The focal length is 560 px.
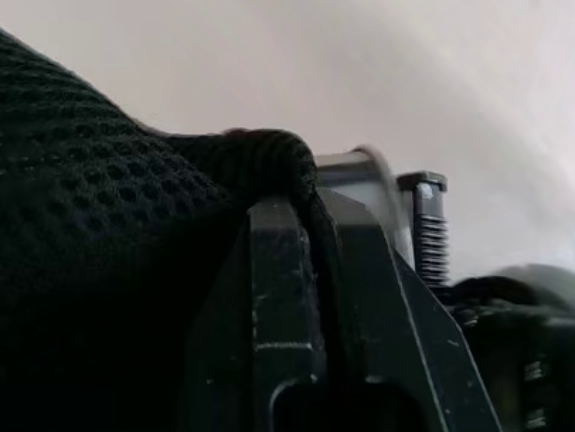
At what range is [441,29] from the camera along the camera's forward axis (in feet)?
1.094

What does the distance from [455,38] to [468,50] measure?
0.011m

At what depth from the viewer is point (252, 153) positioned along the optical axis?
10.0cm

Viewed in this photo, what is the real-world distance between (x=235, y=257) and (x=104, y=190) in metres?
0.027

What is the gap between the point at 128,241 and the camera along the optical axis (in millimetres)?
86

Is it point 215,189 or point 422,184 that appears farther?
point 422,184

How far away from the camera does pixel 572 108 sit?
38.1 centimetres

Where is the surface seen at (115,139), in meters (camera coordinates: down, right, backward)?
(-0.013, -0.029, -0.092)

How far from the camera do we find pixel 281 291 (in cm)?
6.5

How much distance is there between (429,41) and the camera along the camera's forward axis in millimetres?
321

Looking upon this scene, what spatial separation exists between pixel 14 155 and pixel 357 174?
0.213 feet

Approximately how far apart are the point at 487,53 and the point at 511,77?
22 mm

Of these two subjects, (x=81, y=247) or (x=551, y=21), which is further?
(x=551, y=21)

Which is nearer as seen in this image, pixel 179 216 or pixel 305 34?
pixel 179 216

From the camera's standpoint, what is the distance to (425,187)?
131 millimetres

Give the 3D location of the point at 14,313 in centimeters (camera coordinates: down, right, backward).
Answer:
(1.4, -4.0, -8.0)

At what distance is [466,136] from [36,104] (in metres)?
0.254

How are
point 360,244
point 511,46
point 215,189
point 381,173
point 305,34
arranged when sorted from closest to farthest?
1. point 360,244
2. point 215,189
3. point 381,173
4. point 305,34
5. point 511,46

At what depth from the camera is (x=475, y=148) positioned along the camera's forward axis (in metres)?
0.301

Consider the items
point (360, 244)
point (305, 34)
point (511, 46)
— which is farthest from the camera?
point (511, 46)

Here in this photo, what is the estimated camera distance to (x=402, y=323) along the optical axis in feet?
0.208

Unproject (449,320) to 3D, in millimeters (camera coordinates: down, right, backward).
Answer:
(12, 19, -67)
